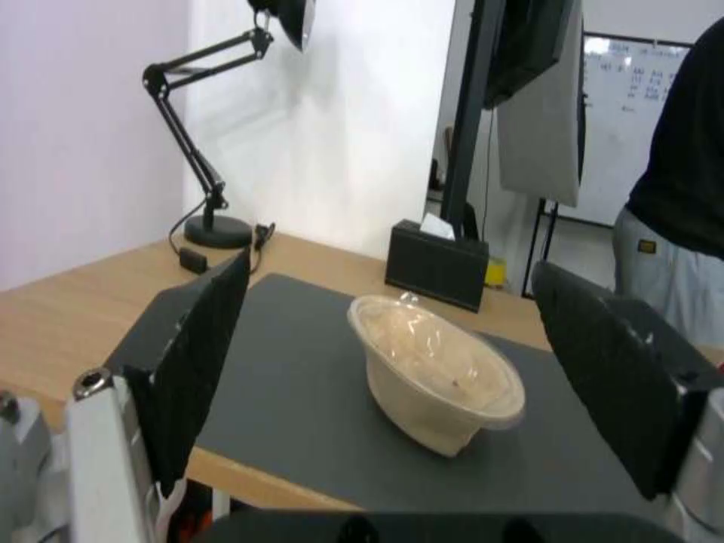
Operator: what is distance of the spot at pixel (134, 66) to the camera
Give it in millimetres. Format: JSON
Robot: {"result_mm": 842}
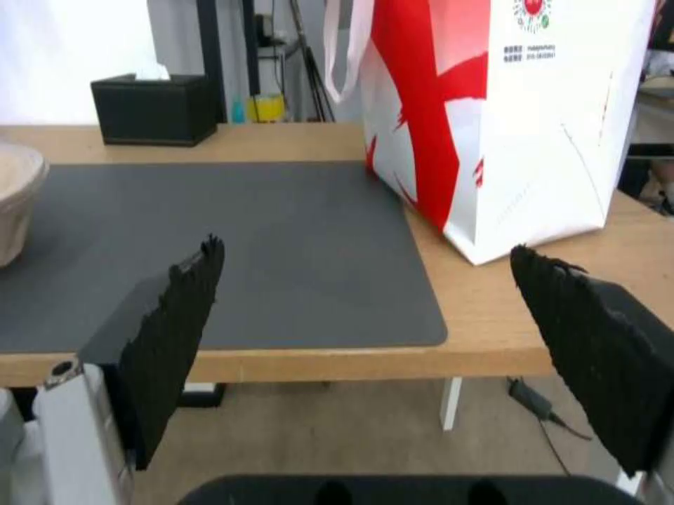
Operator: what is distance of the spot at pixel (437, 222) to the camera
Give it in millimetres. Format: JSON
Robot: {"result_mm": 402}
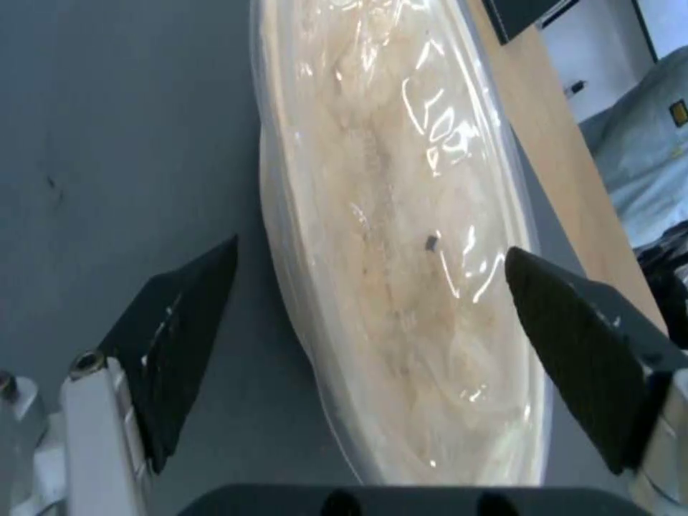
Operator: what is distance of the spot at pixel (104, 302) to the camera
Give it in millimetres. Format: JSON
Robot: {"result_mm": 118}
